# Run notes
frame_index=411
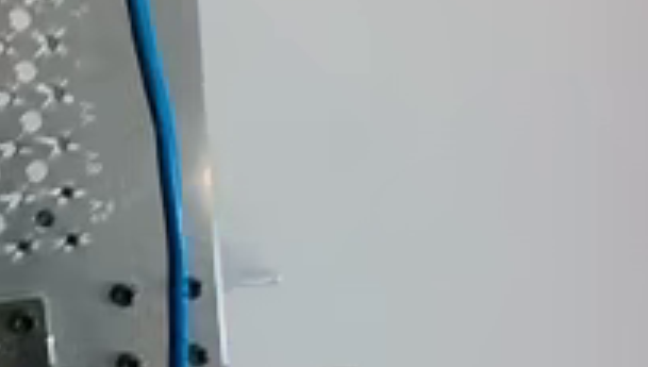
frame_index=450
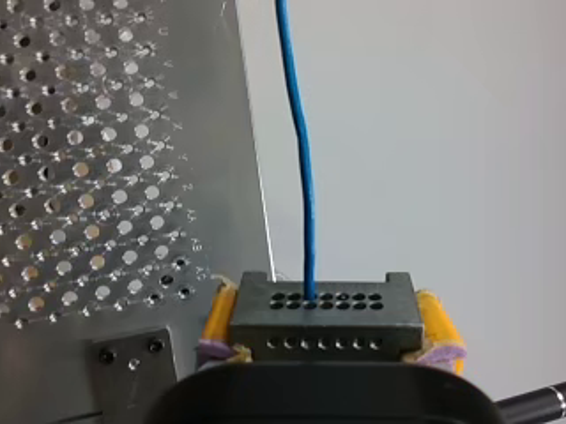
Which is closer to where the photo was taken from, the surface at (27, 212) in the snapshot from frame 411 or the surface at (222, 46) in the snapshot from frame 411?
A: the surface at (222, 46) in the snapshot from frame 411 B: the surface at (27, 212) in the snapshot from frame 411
B: the surface at (27, 212) in the snapshot from frame 411
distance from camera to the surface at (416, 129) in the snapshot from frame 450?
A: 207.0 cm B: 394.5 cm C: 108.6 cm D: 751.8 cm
C: 108.6 cm
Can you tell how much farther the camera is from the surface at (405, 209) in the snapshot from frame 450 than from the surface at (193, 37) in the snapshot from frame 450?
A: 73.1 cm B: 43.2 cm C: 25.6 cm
A: 73.1 cm
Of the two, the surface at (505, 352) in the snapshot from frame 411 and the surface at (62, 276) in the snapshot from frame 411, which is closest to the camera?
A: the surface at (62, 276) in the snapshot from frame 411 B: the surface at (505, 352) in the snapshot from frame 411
A: the surface at (62, 276) in the snapshot from frame 411
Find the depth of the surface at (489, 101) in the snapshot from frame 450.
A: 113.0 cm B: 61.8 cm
A: 113.0 cm
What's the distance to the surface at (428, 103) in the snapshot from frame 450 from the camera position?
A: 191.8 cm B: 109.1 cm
B: 109.1 cm
